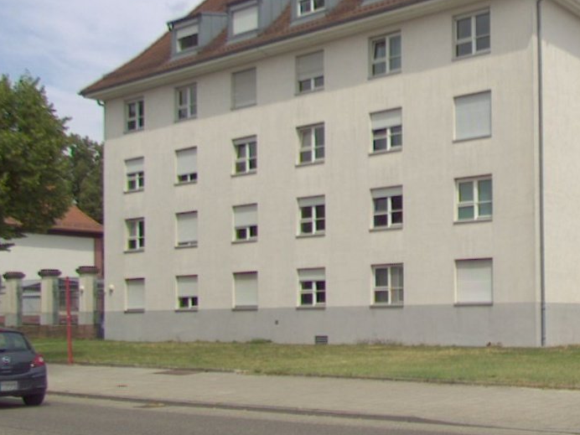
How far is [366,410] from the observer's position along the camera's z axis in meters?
13.4

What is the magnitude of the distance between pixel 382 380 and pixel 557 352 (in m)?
8.60

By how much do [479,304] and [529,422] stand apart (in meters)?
16.0

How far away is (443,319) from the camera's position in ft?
90.6

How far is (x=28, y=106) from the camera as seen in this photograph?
26.5 m

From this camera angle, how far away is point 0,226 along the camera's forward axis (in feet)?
87.8

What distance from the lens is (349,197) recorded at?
3116cm

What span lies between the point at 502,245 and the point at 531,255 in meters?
1.13

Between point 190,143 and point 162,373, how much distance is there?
54.1ft

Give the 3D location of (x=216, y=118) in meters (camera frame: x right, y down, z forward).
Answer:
(-2.90, -3.97, 37.00)

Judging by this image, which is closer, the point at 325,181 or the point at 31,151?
the point at 31,151

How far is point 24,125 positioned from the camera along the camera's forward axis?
26.5m

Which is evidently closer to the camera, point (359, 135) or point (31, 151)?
point (31, 151)

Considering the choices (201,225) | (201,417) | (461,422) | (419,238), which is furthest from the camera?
(201,225)

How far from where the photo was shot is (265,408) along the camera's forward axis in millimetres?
14500

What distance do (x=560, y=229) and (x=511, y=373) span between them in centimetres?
1059

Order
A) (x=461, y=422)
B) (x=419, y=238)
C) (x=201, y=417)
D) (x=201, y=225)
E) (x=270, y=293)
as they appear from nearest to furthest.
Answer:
(x=461, y=422) → (x=201, y=417) → (x=419, y=238) → (x=270, y=293) → (x=201, y=225)

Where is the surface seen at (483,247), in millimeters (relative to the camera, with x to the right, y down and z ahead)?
(6261, 919, 26749)

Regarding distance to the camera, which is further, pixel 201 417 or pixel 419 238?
pixel 419 238

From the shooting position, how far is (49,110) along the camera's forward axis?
28.2m

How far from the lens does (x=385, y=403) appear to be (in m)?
14.2

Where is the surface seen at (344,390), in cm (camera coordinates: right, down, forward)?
(109, 338, 1686)

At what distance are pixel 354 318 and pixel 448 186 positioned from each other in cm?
604
